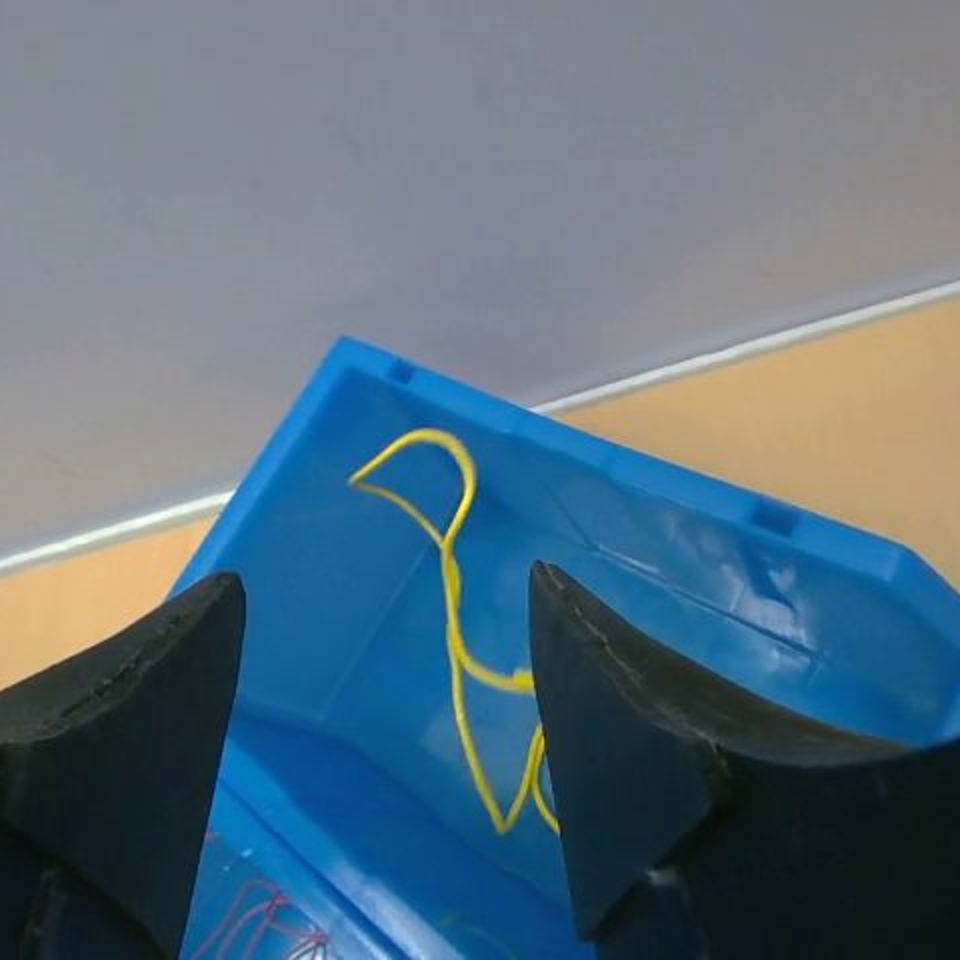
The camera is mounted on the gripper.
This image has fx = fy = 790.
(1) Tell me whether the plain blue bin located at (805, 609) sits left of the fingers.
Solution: No
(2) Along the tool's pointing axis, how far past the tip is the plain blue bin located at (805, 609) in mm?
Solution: Around 41 mm
